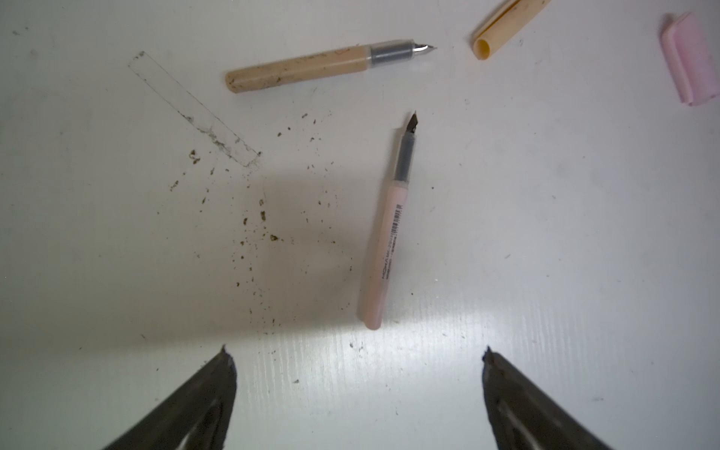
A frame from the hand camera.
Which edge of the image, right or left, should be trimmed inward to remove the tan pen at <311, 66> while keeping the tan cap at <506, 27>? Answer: Left.
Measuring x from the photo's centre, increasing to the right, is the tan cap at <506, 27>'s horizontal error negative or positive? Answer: Positive.
